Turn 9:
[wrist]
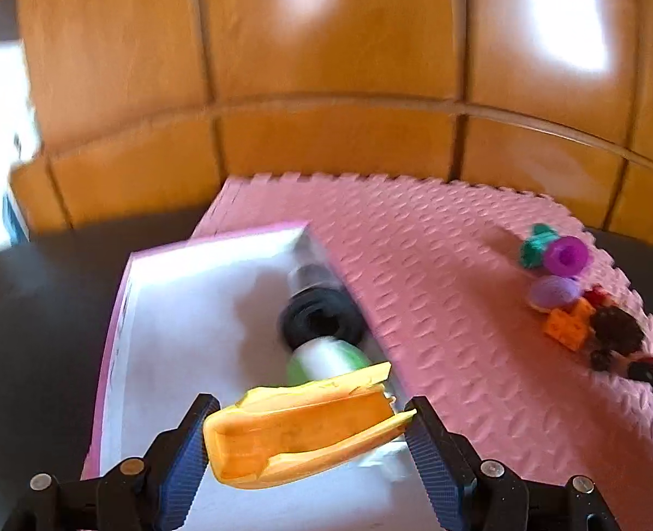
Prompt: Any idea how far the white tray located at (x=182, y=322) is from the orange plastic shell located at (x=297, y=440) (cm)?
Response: 20.0 centimeters.

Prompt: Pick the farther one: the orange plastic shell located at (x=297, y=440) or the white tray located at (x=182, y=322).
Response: The white tray.

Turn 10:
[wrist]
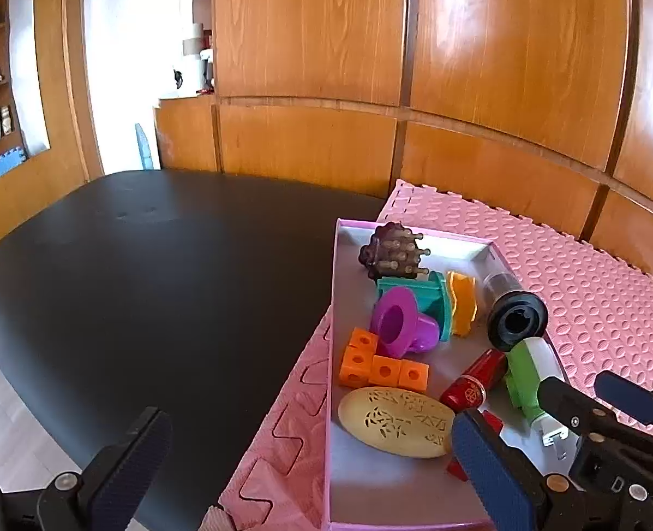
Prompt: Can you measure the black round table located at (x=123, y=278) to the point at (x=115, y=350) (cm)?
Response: 12.5 centimeters.

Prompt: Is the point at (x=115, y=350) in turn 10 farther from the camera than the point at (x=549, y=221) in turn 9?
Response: Nope.

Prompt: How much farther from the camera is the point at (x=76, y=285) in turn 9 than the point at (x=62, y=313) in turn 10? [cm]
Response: 5.7 centimeters.

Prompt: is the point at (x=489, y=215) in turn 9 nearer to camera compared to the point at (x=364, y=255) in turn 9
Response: Nope.

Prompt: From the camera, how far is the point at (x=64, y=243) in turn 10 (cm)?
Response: 44.8 centimeters.

